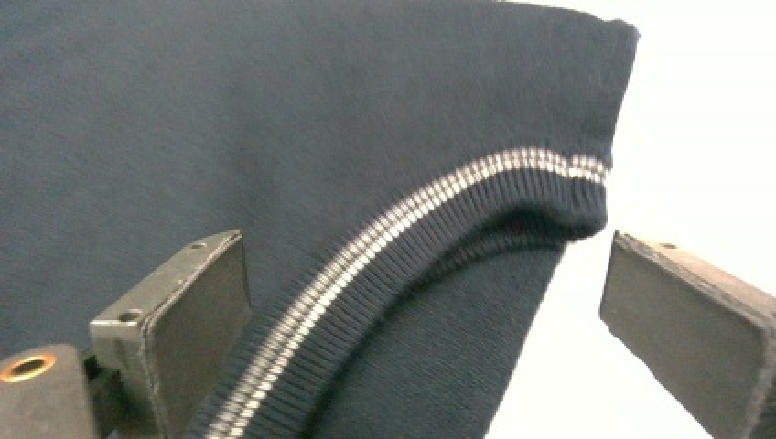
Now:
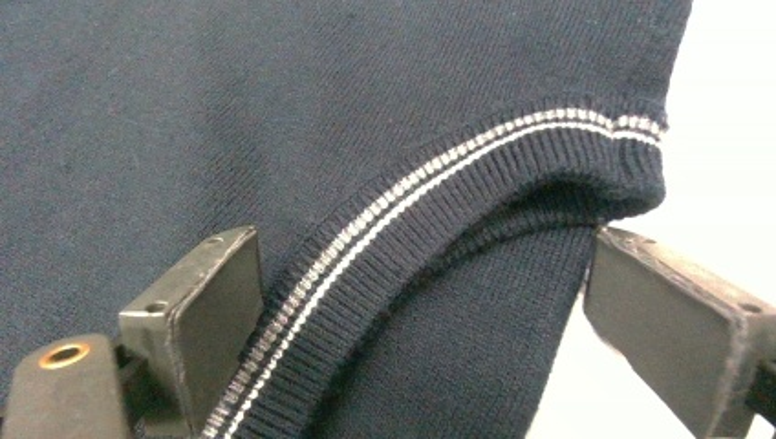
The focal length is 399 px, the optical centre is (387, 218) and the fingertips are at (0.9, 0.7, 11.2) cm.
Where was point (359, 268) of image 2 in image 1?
[359, 281]
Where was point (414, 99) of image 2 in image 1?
[406, 139]
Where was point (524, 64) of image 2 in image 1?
[497, 112]
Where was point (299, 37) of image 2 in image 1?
[309, 86]
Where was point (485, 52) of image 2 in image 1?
[466, 100]
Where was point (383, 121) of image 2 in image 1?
[379, 158]
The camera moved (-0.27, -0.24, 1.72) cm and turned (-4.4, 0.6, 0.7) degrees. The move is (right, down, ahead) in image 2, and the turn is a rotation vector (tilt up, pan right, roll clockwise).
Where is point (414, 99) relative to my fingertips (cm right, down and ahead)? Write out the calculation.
In image 1: (406, 139)
Lens distortion: small
With the camera's turn undone = (406, 139) rotated by (4.4, -0.6, -0.7) degrees = (401, 106)
Parallax in x = 401 - 414 = -13 px
Pixels from centre = 401 - 387 = 14 px
Depth = (focal length * move right - pixels from centre * move ahead) / parallax = (399 * (-0.27) - 14 * 1.72) / (-13) = (-107.73 - 24.08) / (-13) = -131.81 / (-13) = 10.1 cm
Right of the camera = (x - centre x) * depth / focal length = (414 - 387) * 10.1 / 399 = 0.7 cm
Down from the camera = (y - centre y) * depth / focal length = (99 - 218) * 10.1 / 399 = -3.0 cm
From the fingertips = (right, down, depth) - fingertips = (0.7, -3.0, 10.1) - (0.9, 0.7, 11.2) = (-0.2, -3.7, -1.1) cm
Between the fingers? no
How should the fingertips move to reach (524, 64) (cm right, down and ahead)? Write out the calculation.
In image 1: (497, 112)
Lens distortion: small
With the camera's turn undone = (497, 112) rotated by (4.4, -0.6, -0.7) degrees = (494, 77)
Parallax in x = 494 - 524 = -30 px
Pixels from centre = 494 - 387 = 107 px
Depth = (focal length * move right - pixels from centre * move ahead) / parallax = (399 * (-0.27) - 107 * 1.72) / (-30) = (-107.73 - 184.04) / (-30) = -291.77 / (-30) = 9.7 cm
Right of the camera = (x - centre x) * depth / focal length = (524 - 387) * 9.7 / 399 = 3.3 cm
Down from the camera = (y - centre y) * depth / focal length = (64 - 218) * 9.7 / 399 = -3.7 cm
From the fingertips = (right, down, depth) - fingertips = (3.3, -3.7, 9.7) - (0.9, 0.7, 11.2) = (2.4, -4.4, -1.5) cm
Between the fingers? no
